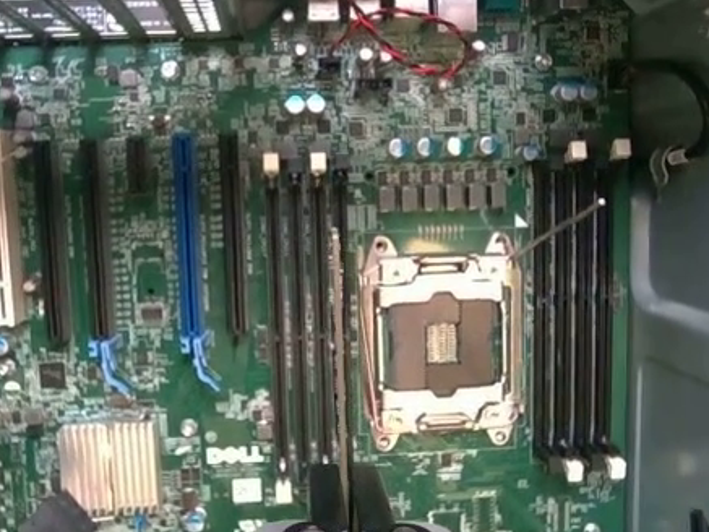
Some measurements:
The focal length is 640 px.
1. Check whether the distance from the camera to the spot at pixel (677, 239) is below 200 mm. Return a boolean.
False
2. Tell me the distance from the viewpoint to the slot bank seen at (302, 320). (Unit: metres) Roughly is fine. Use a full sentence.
The slot bank seen at (302, 320) lies at roughly 0.30 m from the camera.
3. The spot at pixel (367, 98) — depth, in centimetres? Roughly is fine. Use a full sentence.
The spot at pixel (367, 98) is at a depth of 29 cm.
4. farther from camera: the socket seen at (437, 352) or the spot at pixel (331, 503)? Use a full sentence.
Between the socket seen at (437, 352) and the spot at pixel (331, 503), the greater distance from the camera belongs to the socket seen at (437, 352).
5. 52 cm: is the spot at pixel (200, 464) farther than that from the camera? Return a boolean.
False
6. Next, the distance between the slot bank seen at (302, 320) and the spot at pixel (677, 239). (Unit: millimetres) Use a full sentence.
In the real scene, the slot bank seen at (302, 320) and the spot at pixel (677, 239) are separated by 168 mm, point to point.
